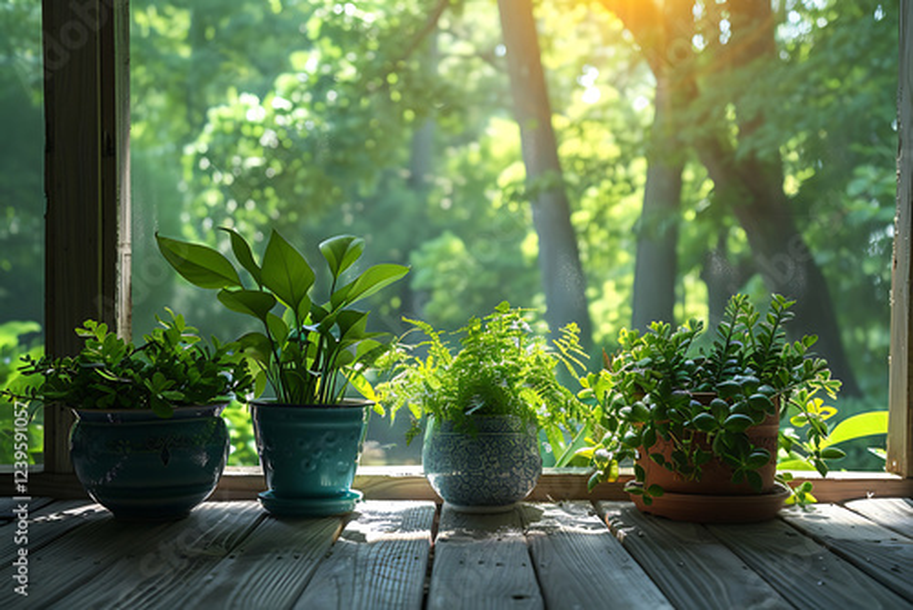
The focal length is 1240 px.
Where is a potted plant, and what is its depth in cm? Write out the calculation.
Pixel: (300, 360)
Edge pixels: (271, 236), (333, 514)
Apparent size = sqrt((333 - 271)^2 + (514 - 236)^2) = 285 px
True size: about 38.0 cm
Depth = focal length * true size / apparent size = 1240 * 38.0 / 285 = 165.3 cm
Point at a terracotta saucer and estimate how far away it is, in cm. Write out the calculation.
Pixel: (716, 506)
Edge pixels: (638, 506), (782, 504)
Apparent size = sqrt((782 - 638)^2 + (506 - 504)^2) = 144 px
True size: about 18.7 cm
Depth = focal length * true size / apparent size = 1240 * 18.7 / 144 = 161.0 cm
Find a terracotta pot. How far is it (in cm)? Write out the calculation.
Pixel: (714, 483)
Edge pixels: (632, 495), (775, 473)
Apparent size = sqrt((775 - 632)^2 + (495 - 473)^2) = 145 px
True size: about 18.8 cm
Depth = focal length * true size / apparent size = 1240 * 18.8 / 145 = 160.8 cm
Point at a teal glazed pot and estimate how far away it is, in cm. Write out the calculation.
Pixel: (150, 459)
Edge pixels: (73, 461), (227, 457)
Apparent size = sqrt((227 - 73)^2 + (461 - 457)^2) = 154 px
True size: about 19.3 cm
Depth = focal length * true size / apparent size = 1240 * 19.3 / 154 = 155.4 cm
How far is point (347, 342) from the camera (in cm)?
169.2
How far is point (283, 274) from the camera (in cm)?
165.0
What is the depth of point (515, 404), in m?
1.67
